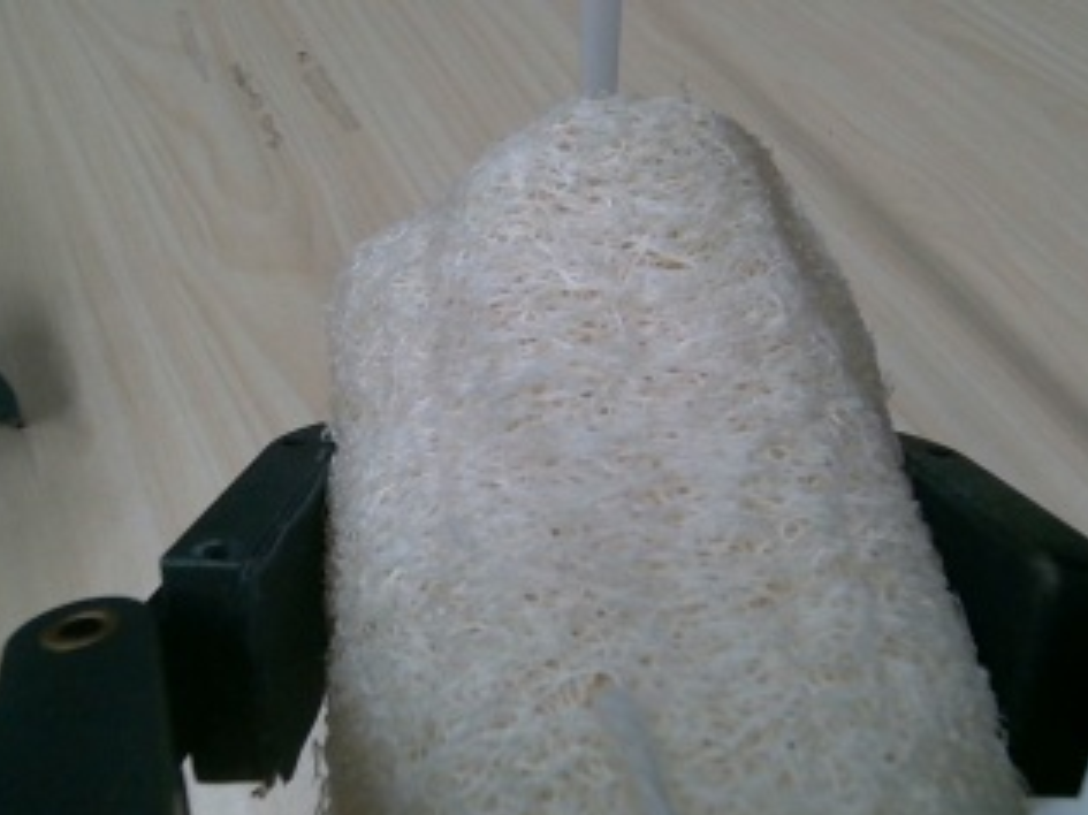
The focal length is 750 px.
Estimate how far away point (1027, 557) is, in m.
0.068
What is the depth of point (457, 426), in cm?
7.2
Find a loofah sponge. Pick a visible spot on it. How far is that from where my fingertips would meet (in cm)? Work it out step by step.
Where the fingertips would meet: at (590, 457), depth ≈ 11.2 cm
Loofah sponge: at (651, 637), depth ≈ 5.8 cm
Forward = object depth − fingertip depth = 5.8 − 11.2 = -5.4 cm
Right of the fingertips ≈ 0.1 cm
Down from the fingertips ≈ 1.1 cm
Straight-line distance = √(forward² + right² + down²) = √((-5.4)² + 0.1² + 1.1²) = 5.5 cm
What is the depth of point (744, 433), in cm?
6.7
